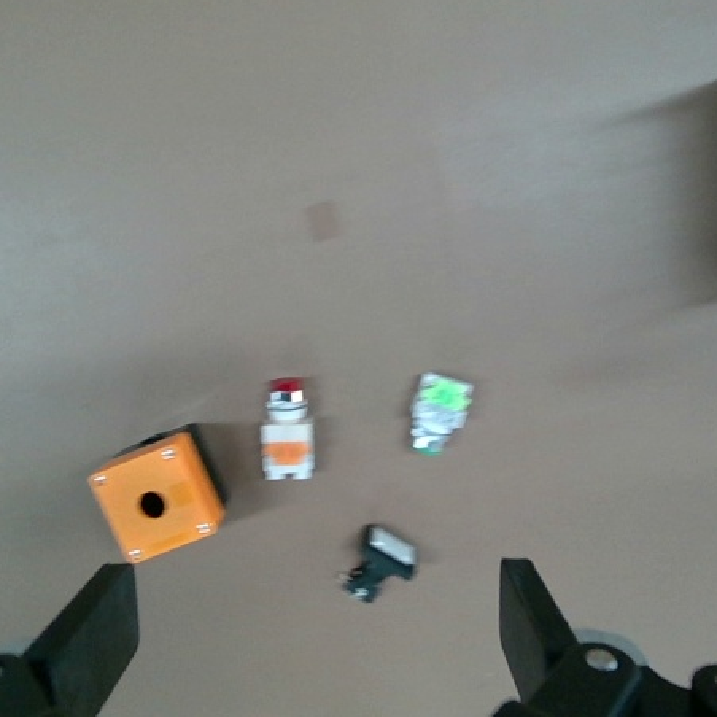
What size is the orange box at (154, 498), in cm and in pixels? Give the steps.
Real size ≈ 8.4 cm
Edges: (106, 518), (212, 474)
Size in the image = √((212 − 106)² + (518 − 474)²) = 115 px
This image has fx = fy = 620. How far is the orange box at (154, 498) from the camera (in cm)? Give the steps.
Distance from the camera = focal length × real size / size in the image = 620 × 8.4 / 115 = 45.3 cm
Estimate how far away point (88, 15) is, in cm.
47.2
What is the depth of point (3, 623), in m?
0.542
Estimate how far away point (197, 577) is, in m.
0.541
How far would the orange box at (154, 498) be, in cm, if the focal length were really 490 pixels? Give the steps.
Distance from the camera = focal length × real size / size in the image = 490 × 8.4 / 115 = 35.8 cm
